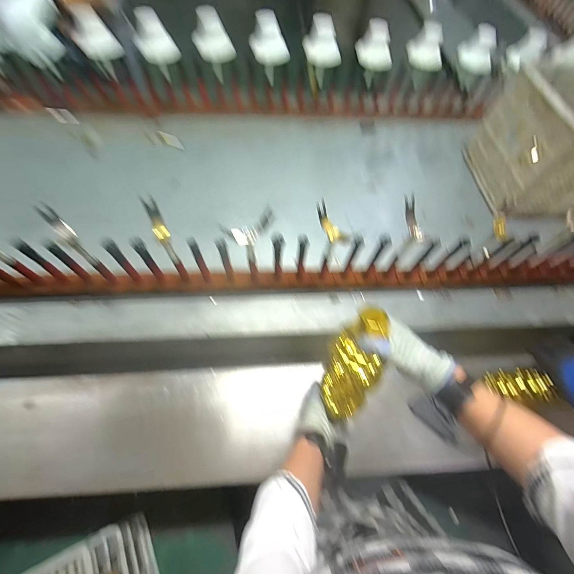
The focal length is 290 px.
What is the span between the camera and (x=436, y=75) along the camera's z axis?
2.899 feet

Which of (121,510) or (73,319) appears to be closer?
(73,319)

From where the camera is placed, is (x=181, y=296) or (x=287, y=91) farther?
(x=287, y=91)

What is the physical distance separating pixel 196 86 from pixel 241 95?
5.52 inches

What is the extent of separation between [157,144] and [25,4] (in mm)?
410

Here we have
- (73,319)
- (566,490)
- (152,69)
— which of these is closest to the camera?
(566,490)

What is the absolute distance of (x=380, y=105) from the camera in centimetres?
97.3

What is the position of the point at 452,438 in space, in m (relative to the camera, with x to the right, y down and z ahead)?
(0.235, 0.215, 0.416)

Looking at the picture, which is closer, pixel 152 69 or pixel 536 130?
pixel 536 130

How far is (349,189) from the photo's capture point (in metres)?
0.854

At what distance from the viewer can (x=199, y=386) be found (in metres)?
0.733

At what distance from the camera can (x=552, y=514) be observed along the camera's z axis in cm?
32.8

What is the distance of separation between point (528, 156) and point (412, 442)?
75.6 cm

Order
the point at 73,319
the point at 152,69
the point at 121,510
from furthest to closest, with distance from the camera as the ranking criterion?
the point at 121,510
the point at 152,69
the point at 73,319

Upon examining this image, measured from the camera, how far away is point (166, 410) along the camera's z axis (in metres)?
0.706

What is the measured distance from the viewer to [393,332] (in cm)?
47.3

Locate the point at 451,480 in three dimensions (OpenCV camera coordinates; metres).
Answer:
(0.691, 0.813, 1.231)

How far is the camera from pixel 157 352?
0.724 metres

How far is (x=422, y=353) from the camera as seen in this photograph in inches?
17.67

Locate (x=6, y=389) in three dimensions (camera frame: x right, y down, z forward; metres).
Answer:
(-0.683, 0.248, 0.704)

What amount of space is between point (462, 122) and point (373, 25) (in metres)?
0.447

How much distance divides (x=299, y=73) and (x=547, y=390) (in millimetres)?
1054

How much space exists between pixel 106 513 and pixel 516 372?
1419mm
